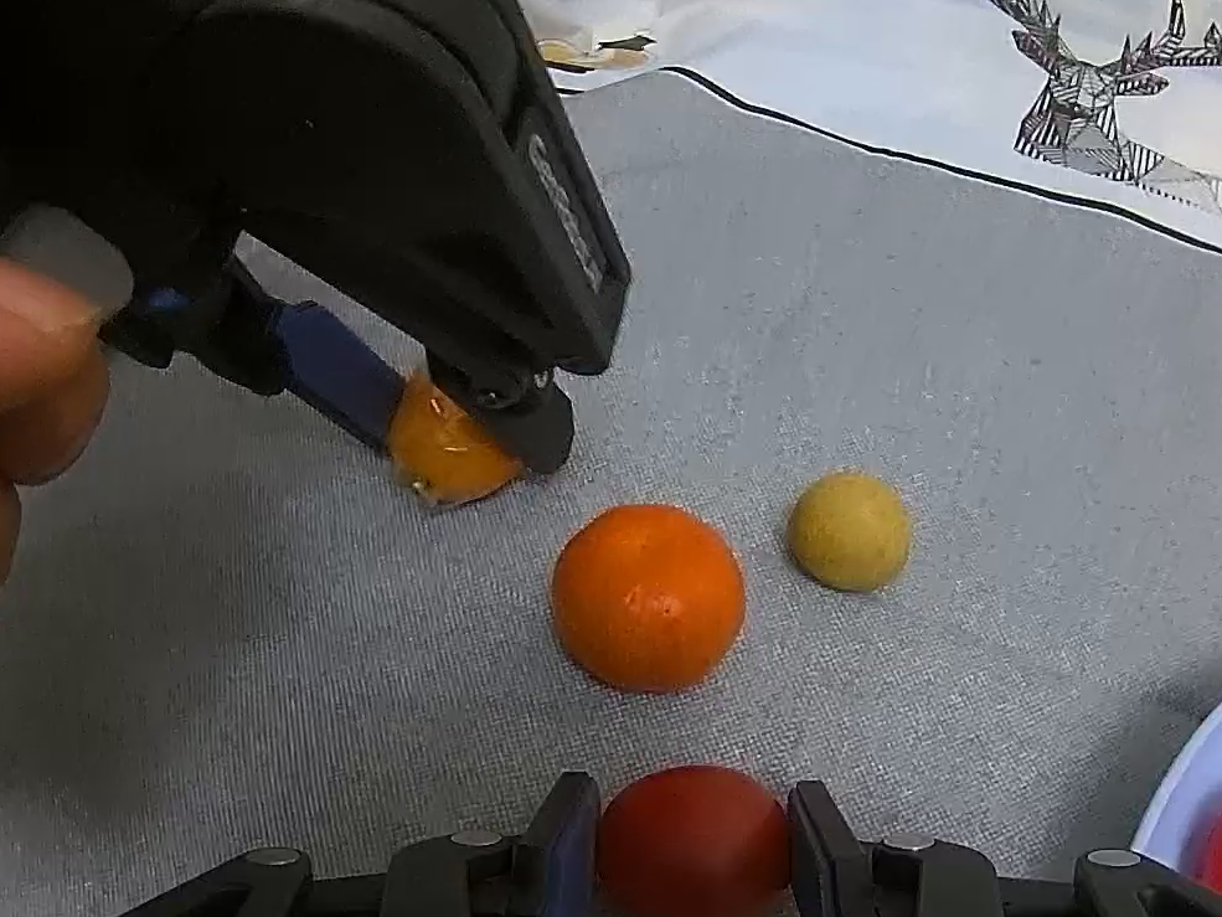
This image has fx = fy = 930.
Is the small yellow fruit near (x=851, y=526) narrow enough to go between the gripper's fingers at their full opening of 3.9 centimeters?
Yes.
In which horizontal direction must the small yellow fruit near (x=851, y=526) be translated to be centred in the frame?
Left.
